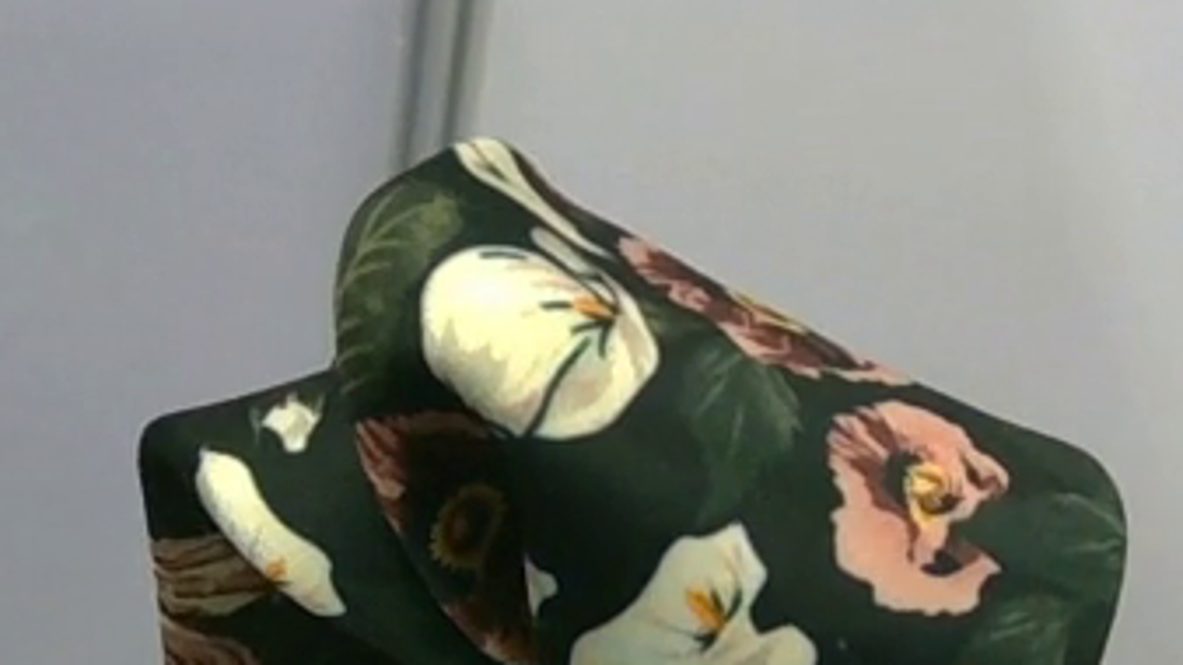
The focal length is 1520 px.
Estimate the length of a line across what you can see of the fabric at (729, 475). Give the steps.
Real size ≈ 6.7 cm
Endpoints: (151, 546), (1044, 437)
Apparent size = √((1044 - 151)² + (546 - 437)²) = 900 px
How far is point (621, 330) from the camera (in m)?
0.091
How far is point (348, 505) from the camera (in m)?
0.107
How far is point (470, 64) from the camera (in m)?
0.771
